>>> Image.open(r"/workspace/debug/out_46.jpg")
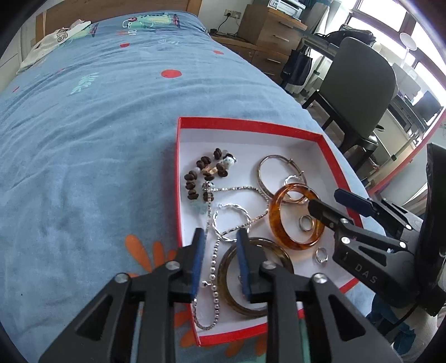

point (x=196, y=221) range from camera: 154 millimeters
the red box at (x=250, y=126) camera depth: 191 millimeters
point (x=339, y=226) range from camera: 113 millimeters
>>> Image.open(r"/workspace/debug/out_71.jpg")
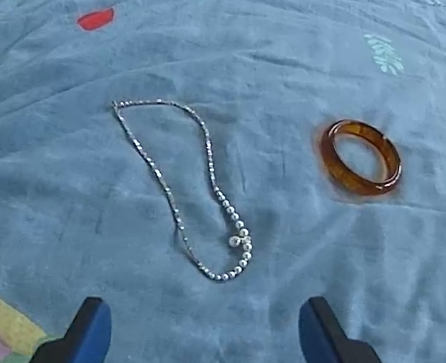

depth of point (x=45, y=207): 248 millimeters
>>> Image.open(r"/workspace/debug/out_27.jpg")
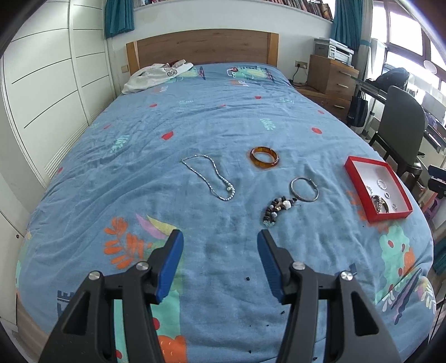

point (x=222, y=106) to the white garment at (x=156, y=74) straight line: 879 millimeters
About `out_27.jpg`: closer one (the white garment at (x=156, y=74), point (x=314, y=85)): The white garment at (x=156, y=74)
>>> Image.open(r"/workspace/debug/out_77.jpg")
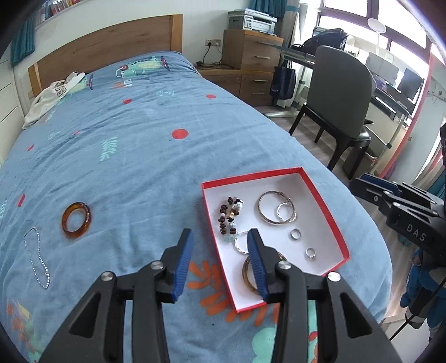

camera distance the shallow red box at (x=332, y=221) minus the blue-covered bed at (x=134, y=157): -112 millimeters
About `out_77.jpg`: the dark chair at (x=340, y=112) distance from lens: 684 millimeters
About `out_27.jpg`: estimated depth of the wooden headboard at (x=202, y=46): 1253 millimeters
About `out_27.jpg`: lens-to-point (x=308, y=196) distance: 341 millimeters
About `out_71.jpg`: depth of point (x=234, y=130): 319 millimeters
